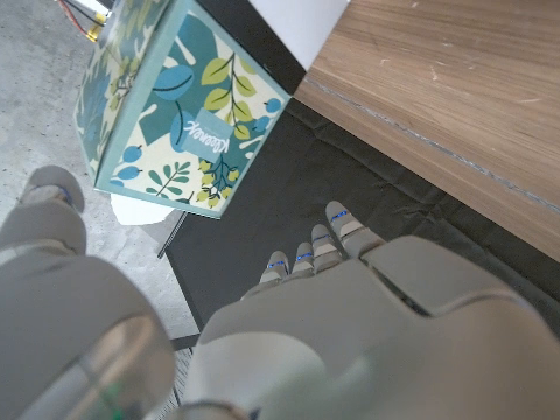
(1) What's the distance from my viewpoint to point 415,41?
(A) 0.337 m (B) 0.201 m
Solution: B
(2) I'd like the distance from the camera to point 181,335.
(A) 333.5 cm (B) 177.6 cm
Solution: B
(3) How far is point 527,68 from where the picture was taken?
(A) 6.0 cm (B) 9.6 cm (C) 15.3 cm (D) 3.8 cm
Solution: C
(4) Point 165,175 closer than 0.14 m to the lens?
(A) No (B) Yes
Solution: A
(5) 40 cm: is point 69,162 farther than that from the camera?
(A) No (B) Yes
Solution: B
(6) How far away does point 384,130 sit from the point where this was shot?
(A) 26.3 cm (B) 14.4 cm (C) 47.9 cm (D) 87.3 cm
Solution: C
